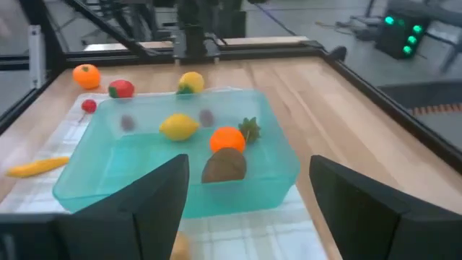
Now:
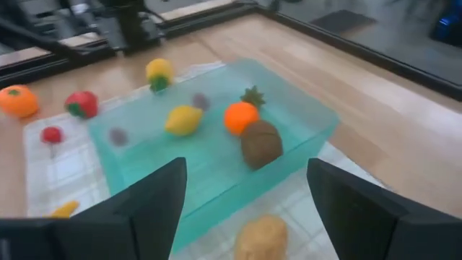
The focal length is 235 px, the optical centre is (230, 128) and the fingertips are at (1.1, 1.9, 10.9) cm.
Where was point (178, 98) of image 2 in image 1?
[189, 109]
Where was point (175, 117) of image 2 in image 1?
[168, 122]
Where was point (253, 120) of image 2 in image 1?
[232, 147]
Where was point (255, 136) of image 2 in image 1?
[216, 159]
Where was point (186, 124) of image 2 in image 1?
[177, 131]
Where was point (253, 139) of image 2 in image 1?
[216, 161]
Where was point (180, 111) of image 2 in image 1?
[176, 119]
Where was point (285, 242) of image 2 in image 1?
out of view
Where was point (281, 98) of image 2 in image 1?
[272, 138]
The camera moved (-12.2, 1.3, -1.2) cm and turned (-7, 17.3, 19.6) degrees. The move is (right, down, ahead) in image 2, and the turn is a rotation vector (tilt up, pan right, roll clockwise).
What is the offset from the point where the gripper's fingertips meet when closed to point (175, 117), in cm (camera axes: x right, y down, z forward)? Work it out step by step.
Match in image 1: (168, 122)
Lens distortion: small
Corrected for the turn = (168, 122) rotated by (7, -17.3, -19.6) degrees = (80, 128)
Parallax in x = 80 - 175 = -95 px
Pixels from centre = 80 - 230 = -150 px
Depth = (focal length × move right - pixels from centre × move ahead) / parallax = (235 × (-12.2) - (-150) × (-1.2)) / (-95) = (-2867 - 180) / (-95) = -3047 / (-95) = 32.1 cm
Right of the camera = (x - centre x) × depth / focal length = (175 - 230) × 32.1 / 235 = -7.5 cm
Down from the camera = (y - centre y) × depth / focal length = (117 - 128) × 32.1 / 235 = -1.5 cm
Offset = (right, down, depth) - fingertips = (-7.5, -1.5, 32.1) - (1.1, 1.9, 10.9) = (-8.6, -3.4, 21.2) cm
Between the fingers? no
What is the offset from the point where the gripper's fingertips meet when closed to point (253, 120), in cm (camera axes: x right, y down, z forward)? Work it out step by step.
Match in image 1: (232, 147)
Lens distortion: small
Corrected for the turn = (232, 147) rotated by (7, -17.3, -19.6) degrees = (162, 129)
Parallax in x = 162 - 253 = -91 px
Pixels from centre = 162 - 230 = -68 px
Depth = (focal length × move right - pixels from centre × move ahead) / parallax = (235 × (-12.2) - (-68) × (-1.2)) / (-91) = (-2867 - 81.6) / (-91) = -2948.6 / (-91) = 32.4 cm
Right of the camera = (x - centre x) × depth / focal length = (253 - 230) × 32.4 / 235 = 3.2 cm
Down from the camera = (y - centre y) × depth / focal length = (120 - 128) × 32.4 / 235 = -1.1 cm
Offset = (right, down, depth) - fingertips = (3.2, -1.1, 32.4) - (1.1, 1.9, 10.9) = (2.1, -3.0, 21.5) cm
Between the fingers? no
